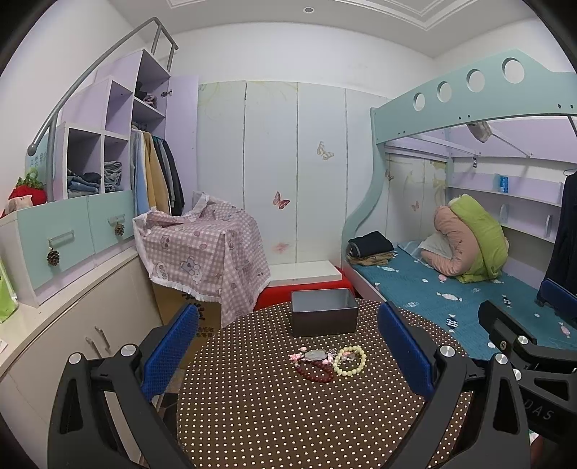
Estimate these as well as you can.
pixel of the open dark box ... (324, 314)
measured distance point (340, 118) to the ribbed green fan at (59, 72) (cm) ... Not found
farther of point (251, 246) and point (163, 216) ... point (251, 246)
